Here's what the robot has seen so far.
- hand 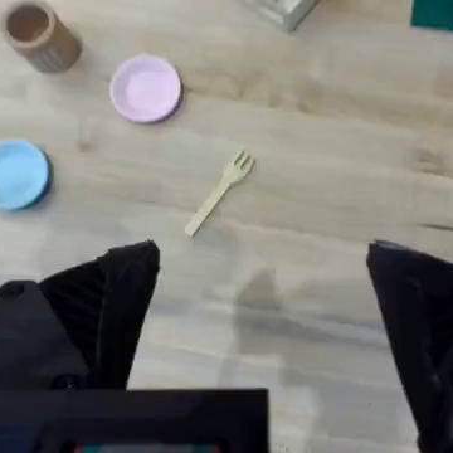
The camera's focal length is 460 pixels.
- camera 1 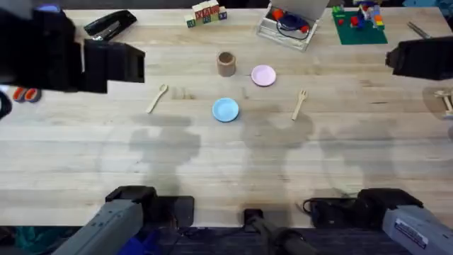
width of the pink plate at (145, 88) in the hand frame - 0.082 m.
